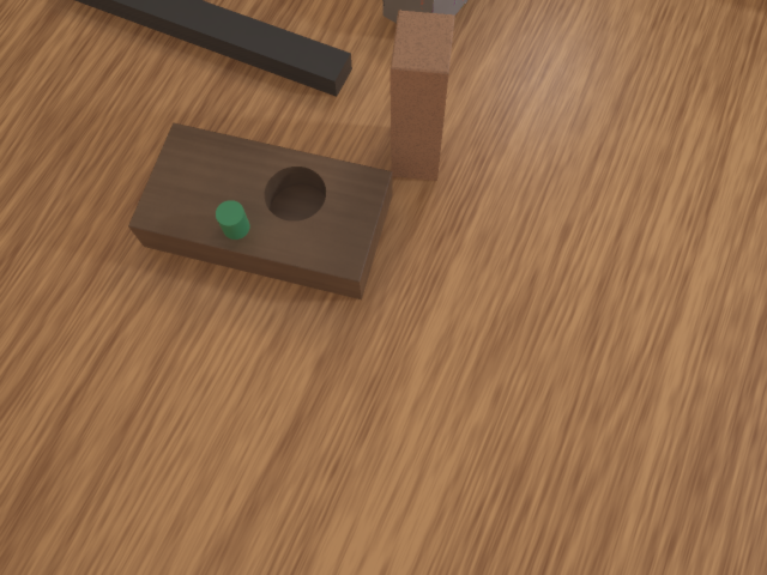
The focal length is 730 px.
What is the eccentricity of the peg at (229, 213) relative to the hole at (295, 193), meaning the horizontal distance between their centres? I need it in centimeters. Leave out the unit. 3.9
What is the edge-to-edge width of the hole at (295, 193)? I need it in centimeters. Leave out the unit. 3.6
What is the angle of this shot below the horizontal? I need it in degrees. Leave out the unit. 69
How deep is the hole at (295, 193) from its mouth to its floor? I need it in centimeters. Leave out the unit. 2.2
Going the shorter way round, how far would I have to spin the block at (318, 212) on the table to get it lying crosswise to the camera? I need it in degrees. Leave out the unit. 15
